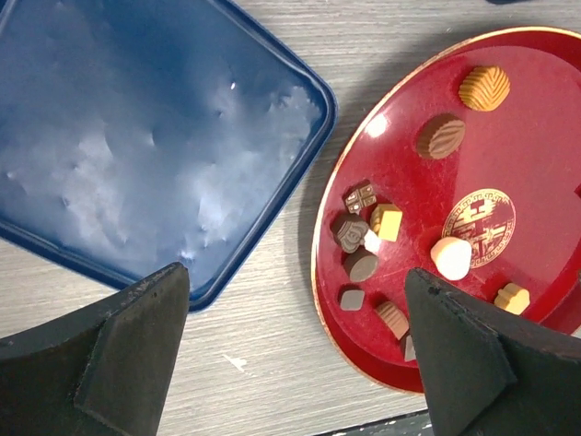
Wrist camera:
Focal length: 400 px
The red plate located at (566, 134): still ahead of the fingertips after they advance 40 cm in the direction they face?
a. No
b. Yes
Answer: a
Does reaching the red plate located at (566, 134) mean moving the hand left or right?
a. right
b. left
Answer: a
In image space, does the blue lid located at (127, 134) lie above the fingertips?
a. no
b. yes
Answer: b
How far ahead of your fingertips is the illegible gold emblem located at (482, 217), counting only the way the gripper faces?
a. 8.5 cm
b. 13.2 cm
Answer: b
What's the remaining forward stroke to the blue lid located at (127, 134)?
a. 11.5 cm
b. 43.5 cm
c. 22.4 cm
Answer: a
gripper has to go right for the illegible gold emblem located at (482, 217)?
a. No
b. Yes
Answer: b
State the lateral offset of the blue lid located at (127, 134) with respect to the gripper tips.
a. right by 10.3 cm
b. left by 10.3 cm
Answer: b
